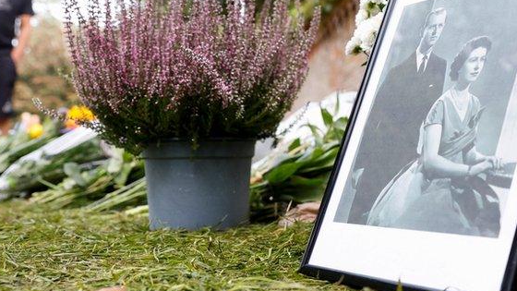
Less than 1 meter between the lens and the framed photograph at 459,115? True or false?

True.

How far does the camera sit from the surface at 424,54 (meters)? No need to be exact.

0.92 meters.

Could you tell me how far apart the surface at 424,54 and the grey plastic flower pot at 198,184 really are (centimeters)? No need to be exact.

42 centimeters.

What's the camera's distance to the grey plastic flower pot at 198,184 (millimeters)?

1184 millimeters.

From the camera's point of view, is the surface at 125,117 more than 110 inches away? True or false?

False.

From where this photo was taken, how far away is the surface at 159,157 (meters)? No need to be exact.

1.18 meters.

